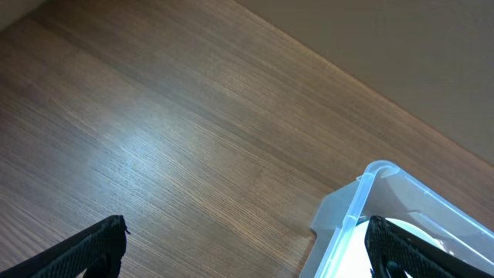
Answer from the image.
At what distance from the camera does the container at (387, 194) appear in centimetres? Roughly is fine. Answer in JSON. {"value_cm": 33}
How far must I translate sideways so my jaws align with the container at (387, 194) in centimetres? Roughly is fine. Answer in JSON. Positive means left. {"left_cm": -18}
